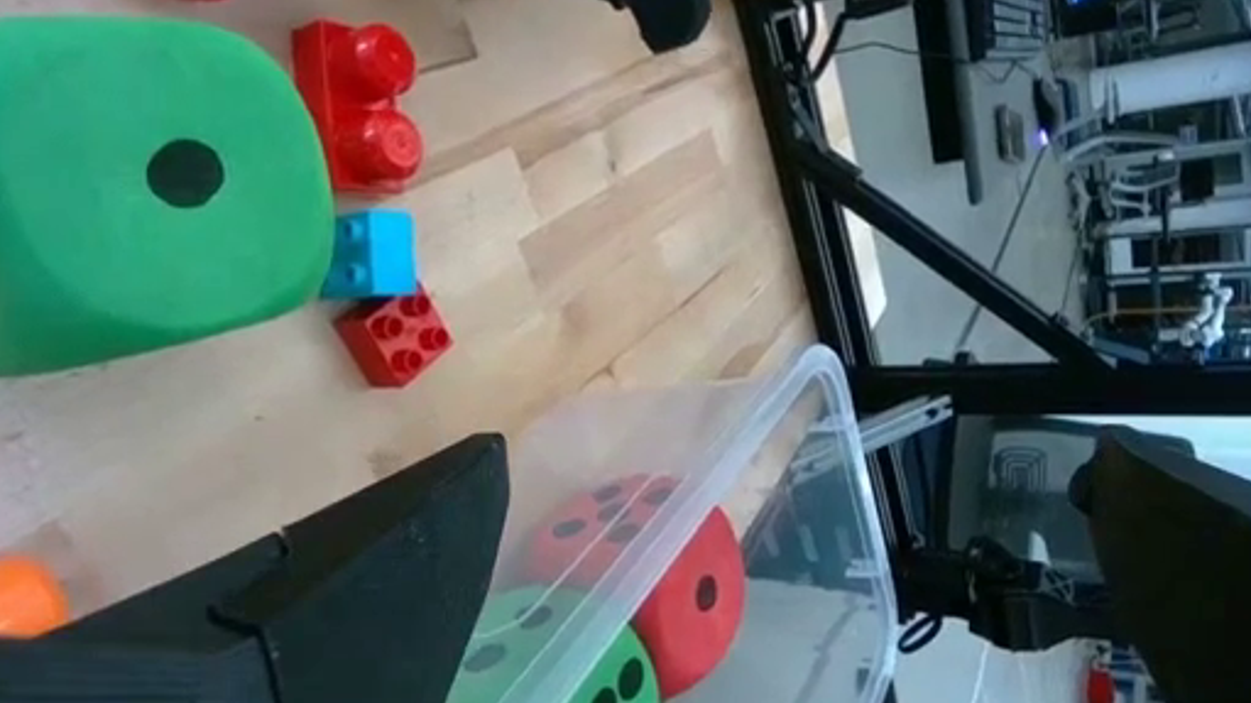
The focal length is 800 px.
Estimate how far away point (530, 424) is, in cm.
39.7
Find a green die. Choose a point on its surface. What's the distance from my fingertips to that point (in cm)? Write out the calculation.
Where the fingertips would meet: at (795, 462), depth ~ 11.0 cm
Green die: at (101, 194), depth ~ 17.7 cm
Ahead = object depth - fingertip depth = 17.7 - 11.0 = 6.7 cm
Right of the fingertips ~ -15.0 cm
Down from the fingertips ~ -4.8 cm
Total distance = sqrt(ahead**2 + right**2 + down**2) = sqrt(6.7**2 + (-15.0)**2 + (-4.8)**2) = 17.1 cm
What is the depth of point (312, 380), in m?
0.300
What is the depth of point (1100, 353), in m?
0.605
